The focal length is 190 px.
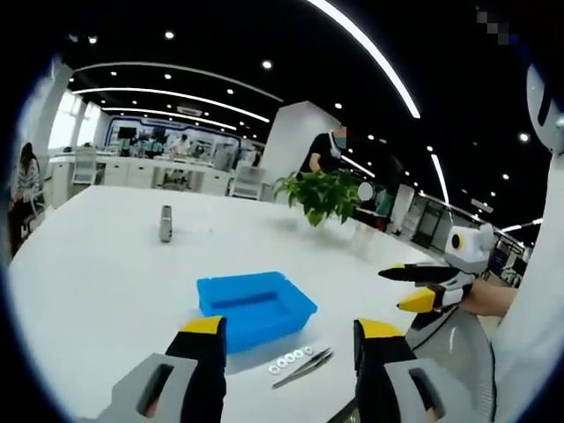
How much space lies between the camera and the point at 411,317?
0.40 m

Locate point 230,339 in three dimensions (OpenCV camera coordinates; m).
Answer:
(-0.076, 0.133, 0.188)

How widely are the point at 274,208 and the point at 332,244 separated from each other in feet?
1.70

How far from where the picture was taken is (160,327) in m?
0.19

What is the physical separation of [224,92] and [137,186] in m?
3.19

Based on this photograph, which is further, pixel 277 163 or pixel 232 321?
pixel 277 163

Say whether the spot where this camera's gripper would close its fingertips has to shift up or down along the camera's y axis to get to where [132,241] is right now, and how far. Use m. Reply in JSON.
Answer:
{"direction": "up", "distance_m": 0.030}

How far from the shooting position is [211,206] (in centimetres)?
83.1

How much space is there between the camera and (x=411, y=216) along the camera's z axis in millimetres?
4912

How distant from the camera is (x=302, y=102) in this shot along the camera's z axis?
9.245 feet

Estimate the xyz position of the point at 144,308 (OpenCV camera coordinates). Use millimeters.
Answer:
(-234, 125, 205)

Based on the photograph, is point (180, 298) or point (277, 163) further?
point (277, 163)

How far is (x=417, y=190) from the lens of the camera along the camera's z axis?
4614 mm

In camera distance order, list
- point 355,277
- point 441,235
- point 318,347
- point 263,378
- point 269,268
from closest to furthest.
1. point 263,378
2. point 318,347
3. point 269,268
4. point 355,277
5. point 441,235

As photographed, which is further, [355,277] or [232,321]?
[355,277]

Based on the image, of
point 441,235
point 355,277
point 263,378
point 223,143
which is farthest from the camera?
point 223,143

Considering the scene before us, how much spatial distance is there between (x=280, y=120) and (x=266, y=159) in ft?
2.89

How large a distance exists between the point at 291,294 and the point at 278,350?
0.11 meters

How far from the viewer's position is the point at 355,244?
2.489ft

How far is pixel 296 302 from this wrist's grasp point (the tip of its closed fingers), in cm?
21.4

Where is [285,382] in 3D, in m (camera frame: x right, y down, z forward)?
(-0.010, 0.201, 0.185)

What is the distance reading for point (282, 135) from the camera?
322.2 centimetres

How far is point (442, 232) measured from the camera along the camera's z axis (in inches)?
165.29

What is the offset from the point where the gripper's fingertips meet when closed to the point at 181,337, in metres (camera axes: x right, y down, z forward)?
(-0.059, -0.004, -0.046)

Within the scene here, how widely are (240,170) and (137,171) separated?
1.57 meters

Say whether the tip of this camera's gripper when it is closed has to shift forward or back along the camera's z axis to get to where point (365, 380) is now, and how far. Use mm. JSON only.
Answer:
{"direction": "back", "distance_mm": 59}

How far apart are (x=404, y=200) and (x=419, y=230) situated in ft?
3.44
